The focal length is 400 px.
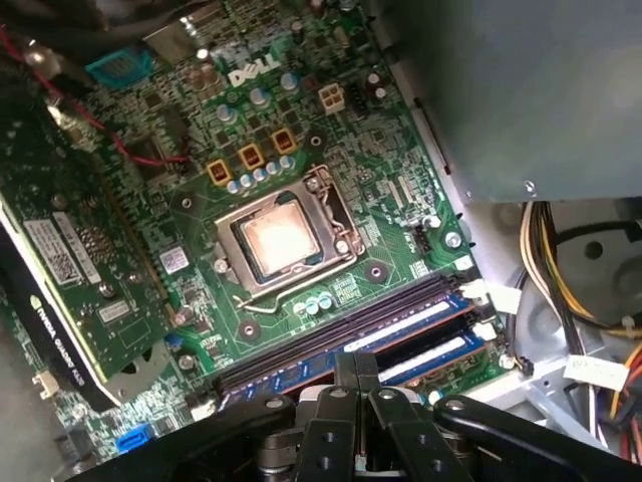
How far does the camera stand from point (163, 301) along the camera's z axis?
20.5 cm

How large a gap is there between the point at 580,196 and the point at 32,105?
0.220m

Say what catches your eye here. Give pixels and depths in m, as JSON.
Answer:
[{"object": "expansion card", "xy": [70, 270], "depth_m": 0.150}, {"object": "silver processor", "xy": [282, 241], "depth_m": 0.204}]

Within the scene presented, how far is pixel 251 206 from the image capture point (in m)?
0.204

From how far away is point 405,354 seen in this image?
0.193 m

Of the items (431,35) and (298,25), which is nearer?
(431,35)

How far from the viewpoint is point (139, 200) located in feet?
0.687

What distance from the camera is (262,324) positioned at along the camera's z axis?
21.4 centimetres

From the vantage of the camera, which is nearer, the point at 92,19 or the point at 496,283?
the point at 92,19

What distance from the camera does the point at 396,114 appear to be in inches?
8.02

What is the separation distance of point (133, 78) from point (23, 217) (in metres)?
0.097

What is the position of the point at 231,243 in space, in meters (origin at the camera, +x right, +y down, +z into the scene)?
(-0.047, -0.001, 0.206)

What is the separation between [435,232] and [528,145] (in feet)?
0.272

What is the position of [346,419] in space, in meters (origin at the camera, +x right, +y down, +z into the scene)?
(0.006, 0.045, 0.101)

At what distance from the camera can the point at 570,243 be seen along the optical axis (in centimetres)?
21.6

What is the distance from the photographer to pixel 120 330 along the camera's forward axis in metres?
0.162

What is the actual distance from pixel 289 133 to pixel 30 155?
0.364 feet

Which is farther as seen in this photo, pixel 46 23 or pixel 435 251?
pixel 435 251
